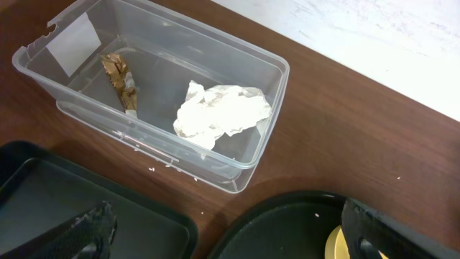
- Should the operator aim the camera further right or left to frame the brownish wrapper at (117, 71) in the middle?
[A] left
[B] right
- A
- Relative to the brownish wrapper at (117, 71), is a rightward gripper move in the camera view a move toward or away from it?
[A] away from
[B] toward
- A
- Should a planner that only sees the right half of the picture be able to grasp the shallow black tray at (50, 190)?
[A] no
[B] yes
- A
